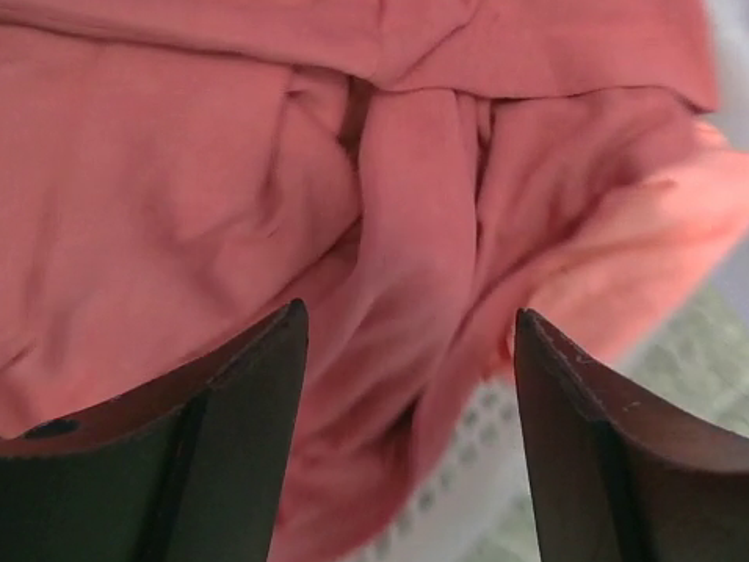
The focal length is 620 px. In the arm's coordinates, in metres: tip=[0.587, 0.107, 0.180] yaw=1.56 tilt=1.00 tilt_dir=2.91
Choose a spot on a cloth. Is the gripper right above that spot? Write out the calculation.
Cloth: pixel (398, 99)
Spot straight below the gripper: (365, 315)
Error right in the image: about 0.009 m
Error up in the image: about 0.072 m
Image right, in the arm's axes = (cos(yaw), sin(yaw)) = (cos(1.56), sin(1.56)) = (0.011, 1.000)
Image up, in the arm's axes = (-sin(yaw), cos(yaw)) = (-1.000, 0.011)
Move = error right * image right + error up * image up = 0.009 * (0.011, 1.000) + 0.072 * (-1.000, 0.011) = (-0.072, 0.010) m
Target = tip + move = (0.587, 0.107) + (-0.072, 0.010) = (0.515, 0.117) m
Length of the move = sqrt((-0.072)^2 + 0.010^2) = 0.073 m
Lined up (within 0.02 m)? 0.073 >= 0.02, so no
